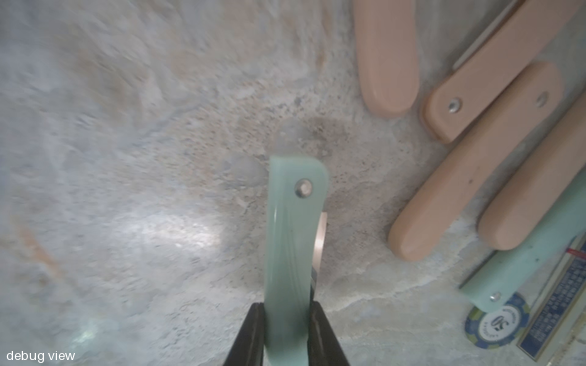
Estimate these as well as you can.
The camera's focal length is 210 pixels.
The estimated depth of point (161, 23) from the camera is 83 mm.
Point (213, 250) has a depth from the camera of 109 mm.
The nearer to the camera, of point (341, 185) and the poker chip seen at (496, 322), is point (341, 185).
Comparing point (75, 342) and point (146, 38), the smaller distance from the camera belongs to point (146, 38).
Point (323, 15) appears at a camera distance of 85 mm.
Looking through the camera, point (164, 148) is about 95 mm away.
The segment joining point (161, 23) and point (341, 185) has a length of 101 mm.
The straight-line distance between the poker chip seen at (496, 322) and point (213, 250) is 182 mm.
